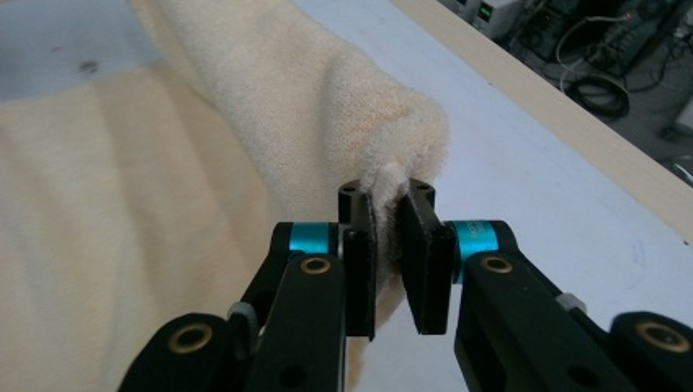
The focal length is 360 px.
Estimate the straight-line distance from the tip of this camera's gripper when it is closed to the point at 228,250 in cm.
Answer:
16.0

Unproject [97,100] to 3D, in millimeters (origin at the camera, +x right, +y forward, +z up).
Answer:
(-229, 324, 88)

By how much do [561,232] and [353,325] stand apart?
232mm

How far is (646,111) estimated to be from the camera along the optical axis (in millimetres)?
1253

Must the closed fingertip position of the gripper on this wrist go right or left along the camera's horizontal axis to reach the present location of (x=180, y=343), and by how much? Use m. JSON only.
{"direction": "left", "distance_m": 0.034}

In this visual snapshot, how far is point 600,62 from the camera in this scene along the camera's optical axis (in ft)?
4.470

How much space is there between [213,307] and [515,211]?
0.726 ft

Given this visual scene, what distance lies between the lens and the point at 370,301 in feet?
0.264

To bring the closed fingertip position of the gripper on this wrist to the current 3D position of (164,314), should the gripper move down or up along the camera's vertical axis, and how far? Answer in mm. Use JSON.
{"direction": "down", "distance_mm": 67}

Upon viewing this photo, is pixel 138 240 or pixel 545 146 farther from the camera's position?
pixel 545 146

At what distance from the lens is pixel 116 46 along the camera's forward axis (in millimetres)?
370

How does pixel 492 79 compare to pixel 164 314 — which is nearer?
pixel 164 314

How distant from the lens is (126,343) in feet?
0.680

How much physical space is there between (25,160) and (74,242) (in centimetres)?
10.1

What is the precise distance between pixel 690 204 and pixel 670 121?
1.269m

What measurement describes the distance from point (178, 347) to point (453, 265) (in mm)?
56

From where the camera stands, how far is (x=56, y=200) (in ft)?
0.863

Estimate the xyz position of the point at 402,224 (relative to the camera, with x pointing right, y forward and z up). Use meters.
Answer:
(0.016, 0.101, -0.008)

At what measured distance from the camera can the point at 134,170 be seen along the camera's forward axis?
0.916ft

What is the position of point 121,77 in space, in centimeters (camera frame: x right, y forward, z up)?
(-21.8, 34.2, 11.5)

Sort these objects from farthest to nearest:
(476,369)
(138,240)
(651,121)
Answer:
(651,121) → (138,240) → (476,369)

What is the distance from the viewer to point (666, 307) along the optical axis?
0.225m

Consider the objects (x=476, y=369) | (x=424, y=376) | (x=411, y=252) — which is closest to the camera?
(x=476, y=369)

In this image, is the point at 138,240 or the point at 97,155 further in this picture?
the point at 97,155

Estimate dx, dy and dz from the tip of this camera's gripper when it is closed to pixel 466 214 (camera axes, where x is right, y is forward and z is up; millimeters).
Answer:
(80, 149, -8)

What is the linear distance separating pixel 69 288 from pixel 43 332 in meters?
0.027

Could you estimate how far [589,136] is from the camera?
32.0cm
